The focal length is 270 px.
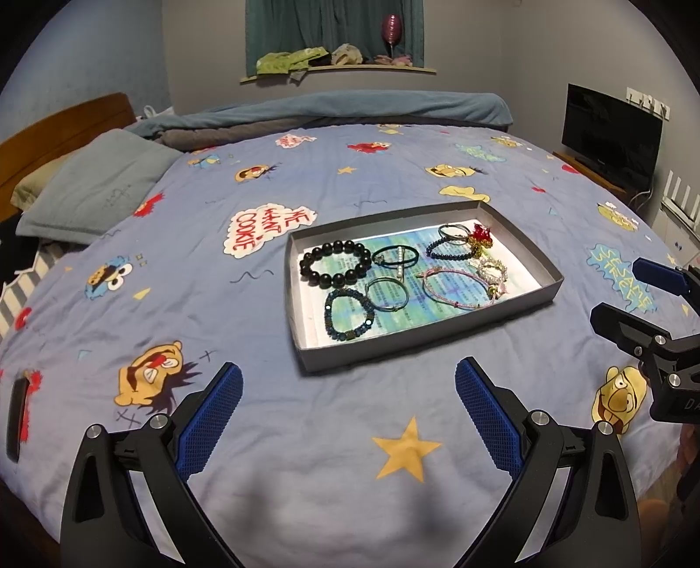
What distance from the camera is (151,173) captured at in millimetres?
679

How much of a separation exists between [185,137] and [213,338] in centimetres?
110.7

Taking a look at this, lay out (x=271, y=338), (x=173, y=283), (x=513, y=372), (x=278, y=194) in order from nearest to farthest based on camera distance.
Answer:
(x=513, y=372)
(x=271, y=338)
(x=173, y=283)
(x=278, y=194)

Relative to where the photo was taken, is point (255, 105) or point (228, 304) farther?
point (255, 105)

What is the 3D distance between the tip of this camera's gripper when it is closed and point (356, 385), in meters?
0.095

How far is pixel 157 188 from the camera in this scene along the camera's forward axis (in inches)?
23.88

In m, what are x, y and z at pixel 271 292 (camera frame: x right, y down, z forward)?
(-0.092, 0.005, 0.305)

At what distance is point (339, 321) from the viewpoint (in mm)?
268

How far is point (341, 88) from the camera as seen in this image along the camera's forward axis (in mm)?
1752

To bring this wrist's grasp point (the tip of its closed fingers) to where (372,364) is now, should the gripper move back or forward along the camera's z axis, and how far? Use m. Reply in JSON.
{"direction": "forward", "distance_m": 0.096}

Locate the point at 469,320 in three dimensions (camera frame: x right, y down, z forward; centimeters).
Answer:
(10.8, 2.9, 22.6)

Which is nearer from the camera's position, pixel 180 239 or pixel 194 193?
pixel 180 239

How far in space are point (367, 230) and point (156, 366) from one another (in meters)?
0.312

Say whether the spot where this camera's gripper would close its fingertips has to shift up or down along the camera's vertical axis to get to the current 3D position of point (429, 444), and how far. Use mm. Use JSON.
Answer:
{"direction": "down", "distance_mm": 82}

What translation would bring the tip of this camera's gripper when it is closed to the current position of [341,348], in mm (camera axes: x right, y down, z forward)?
(-7, 13, 82)

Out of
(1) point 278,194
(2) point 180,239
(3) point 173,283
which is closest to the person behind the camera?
(3) point 173,283

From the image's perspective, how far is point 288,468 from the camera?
0.530ft

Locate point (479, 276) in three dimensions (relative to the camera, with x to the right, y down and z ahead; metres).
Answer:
(0.156, -0.015, 0.297)

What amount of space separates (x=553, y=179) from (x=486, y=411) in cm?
76.9

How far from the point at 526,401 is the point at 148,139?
1.511 metres

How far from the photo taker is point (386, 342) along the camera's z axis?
0.218 meters

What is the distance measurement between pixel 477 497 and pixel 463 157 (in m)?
0.754

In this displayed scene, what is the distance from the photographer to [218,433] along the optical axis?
0.260ft

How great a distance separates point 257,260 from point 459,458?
0.325 meters

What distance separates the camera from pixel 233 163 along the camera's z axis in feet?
2.295

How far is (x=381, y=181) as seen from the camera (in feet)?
1.682

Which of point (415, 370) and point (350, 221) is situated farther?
point (350, 221)
